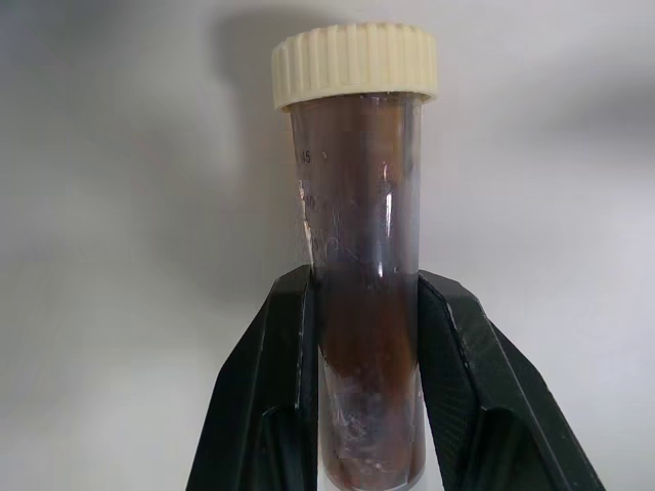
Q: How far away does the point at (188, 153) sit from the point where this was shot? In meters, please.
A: Estimated at 0.108 meters.
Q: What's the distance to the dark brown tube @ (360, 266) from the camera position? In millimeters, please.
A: It's 80 millimeters away.
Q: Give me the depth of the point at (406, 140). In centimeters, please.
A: Maybe 7.7 centimeters.
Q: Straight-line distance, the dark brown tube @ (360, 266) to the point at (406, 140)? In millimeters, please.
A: Roughly 26 millimeters in a straight line.
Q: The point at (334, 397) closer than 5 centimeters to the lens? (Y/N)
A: N
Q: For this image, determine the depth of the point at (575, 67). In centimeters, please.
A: The point at (575, 67) sits about 10.3 centimeters away.
